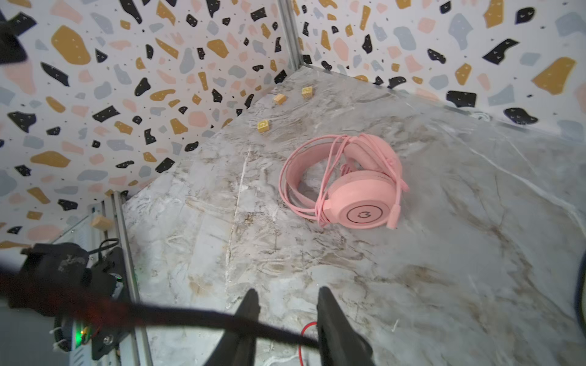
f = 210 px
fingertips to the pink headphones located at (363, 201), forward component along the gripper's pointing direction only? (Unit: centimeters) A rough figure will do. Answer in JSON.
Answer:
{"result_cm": 18}
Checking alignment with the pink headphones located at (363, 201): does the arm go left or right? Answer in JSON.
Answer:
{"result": "right"}
